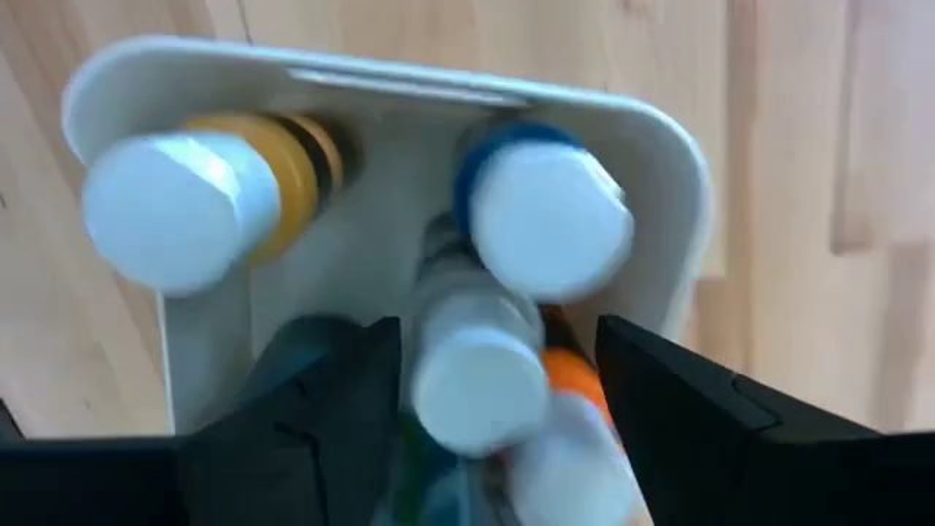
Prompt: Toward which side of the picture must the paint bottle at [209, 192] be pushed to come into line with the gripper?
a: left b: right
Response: b

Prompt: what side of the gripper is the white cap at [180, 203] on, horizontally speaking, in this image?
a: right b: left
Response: b

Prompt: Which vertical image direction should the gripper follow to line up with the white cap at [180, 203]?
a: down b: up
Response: b

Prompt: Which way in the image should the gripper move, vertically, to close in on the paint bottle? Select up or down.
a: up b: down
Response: a

